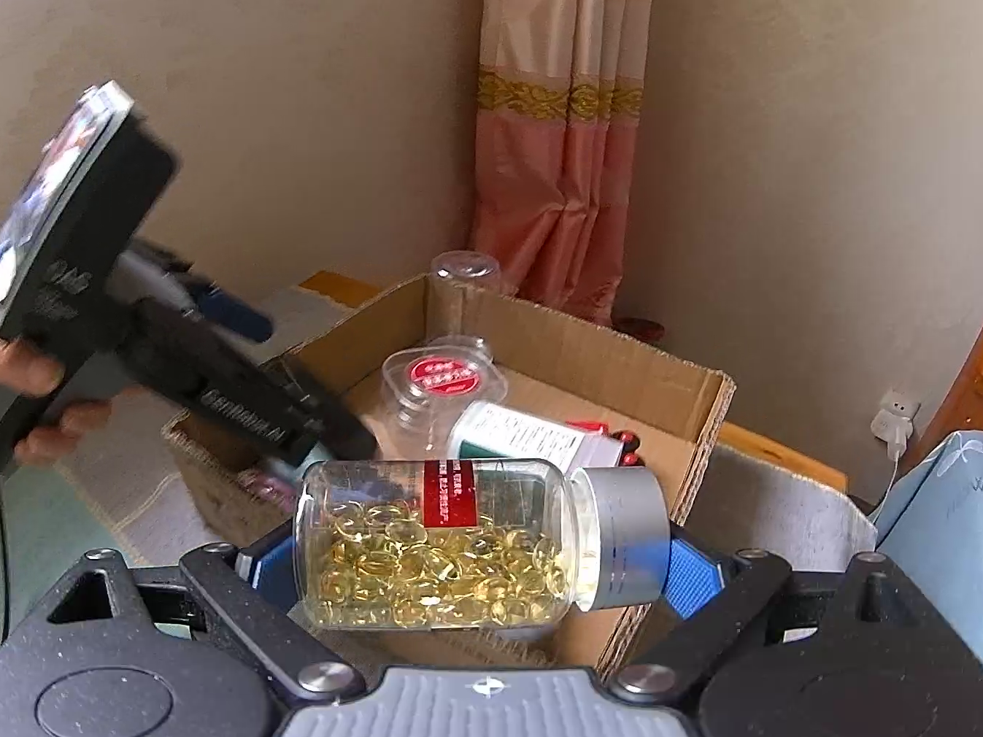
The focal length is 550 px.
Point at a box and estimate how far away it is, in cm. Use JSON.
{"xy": [569, 369], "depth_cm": 40.4}
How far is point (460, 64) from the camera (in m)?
0.691
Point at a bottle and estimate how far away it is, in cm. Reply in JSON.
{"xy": [398, 543], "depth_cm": 11.2}
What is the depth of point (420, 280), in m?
0.418
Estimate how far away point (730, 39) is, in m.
0.733
